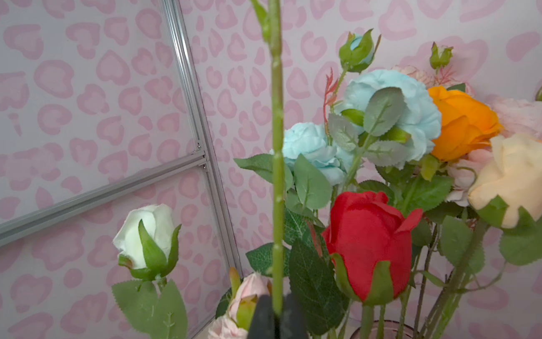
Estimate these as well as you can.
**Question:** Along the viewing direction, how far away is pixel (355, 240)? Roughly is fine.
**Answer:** Roughly 16 cm from the viewpoint.

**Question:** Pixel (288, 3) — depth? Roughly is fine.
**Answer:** It's 56 cm away.

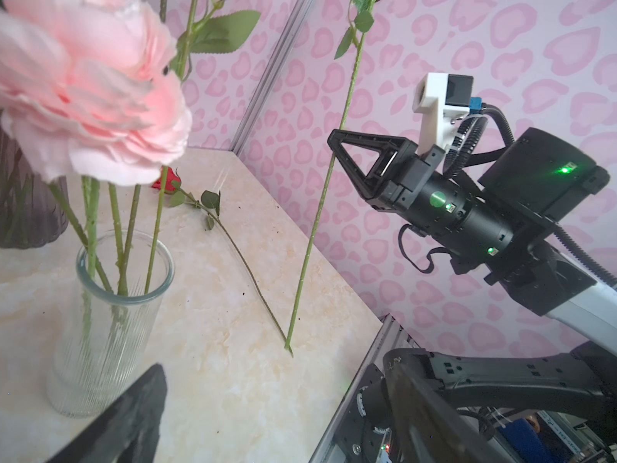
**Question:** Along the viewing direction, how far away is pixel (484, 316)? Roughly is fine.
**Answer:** Roughly 68 cm from the viewpoint.

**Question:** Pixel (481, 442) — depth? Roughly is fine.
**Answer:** It's 7 cm away.

